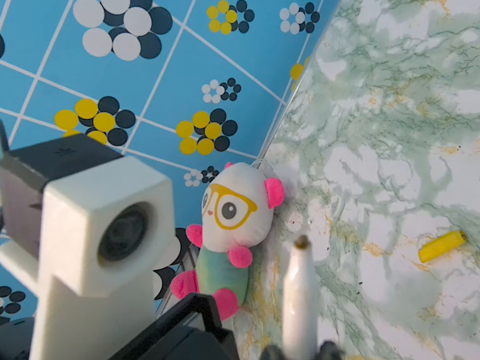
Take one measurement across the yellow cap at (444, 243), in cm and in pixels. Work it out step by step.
Real size ≈ 4.1 cm
Edges: (419, 257), (465, 233)
Size in the image = √((465 - 419)² + (257 - 233)²) = 52 px
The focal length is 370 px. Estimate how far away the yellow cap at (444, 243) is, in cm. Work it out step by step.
Distance = focal length × real size / size in the image = 370 × 4.1 / 52 = 29.2 cm
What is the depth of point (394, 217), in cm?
36.4
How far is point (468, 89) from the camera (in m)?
0.34
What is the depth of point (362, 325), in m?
0.36
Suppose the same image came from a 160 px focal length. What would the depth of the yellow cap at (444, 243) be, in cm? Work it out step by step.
Distance = focal length × real size / size in the image = 160 × 4.1 / 52 = 12.6 cm
